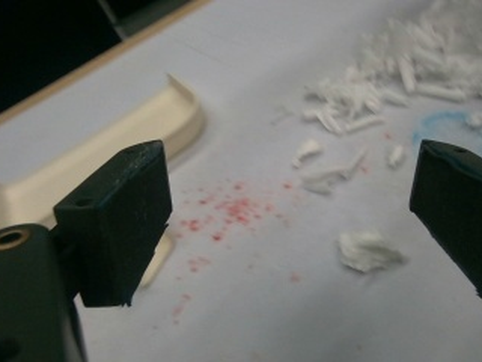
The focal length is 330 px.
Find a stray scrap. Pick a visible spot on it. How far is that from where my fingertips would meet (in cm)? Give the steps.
Where the fingertips would meet: at (288, 167), depth ≈ 10.8 cm
Stray scrap: at (368, 251), depth ≈ 15.7 cm
Ahead = object depth - fingertip depth = 15.7 - 10.8 = 4.9 cm
Right of the fingertips ≈ 4.0 cm
Down from the fingertips ≈ 3.8 cm
Total distance = sqrt(ahead^2 + right^2 + down^2) = sqrt(4.9^2 + 4.0^2 + 3.8^2) = 7.4 cm
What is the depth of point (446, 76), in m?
0.219
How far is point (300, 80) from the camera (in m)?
0.262
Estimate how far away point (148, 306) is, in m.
0.169
